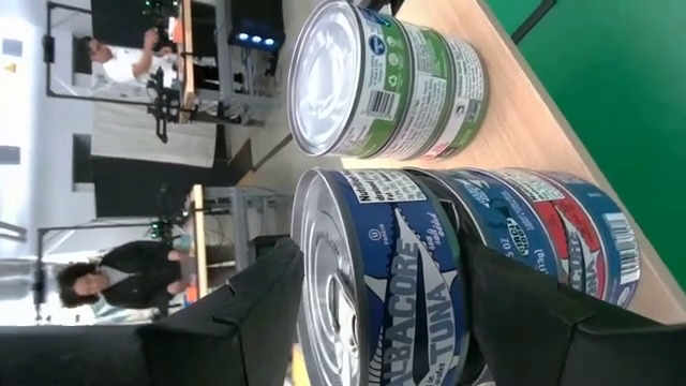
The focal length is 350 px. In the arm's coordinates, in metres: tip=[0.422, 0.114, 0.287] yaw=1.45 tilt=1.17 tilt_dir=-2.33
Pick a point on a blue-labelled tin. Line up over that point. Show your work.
Blue-labelled tin: pixel (613, 225)
Going straight down, the gripper lands at: (378, 256)
Gap right in the picture ≈ 0.024 m
Gap up in the picture ≈ 0.013 m
Picture right, in the arm's axes = (cos(yaw), sin(yaw)) = (cos(1.45), sin(1.45)) = (0.121, 0.993)
Picture up, in the arm's axes = (-sin(yaw), cos(yaw)) = (-0.993, 0.121)
Move = gap right × picture right + gap up × picture up = 0.024 × (0.121, 0.993) + 0.013 × (-0.993, 0.121) = (-0.010, 0.025) m
Target = tip + move = (0.422, 0.114) + (-0.010, 0.025) = (0.412, 0.139) m
Distance to move = √((-0.010)² + 0.025²) = 0.027 m
Lined up already (within 0.02 m)? 0.027 ≥ 0.02, so no
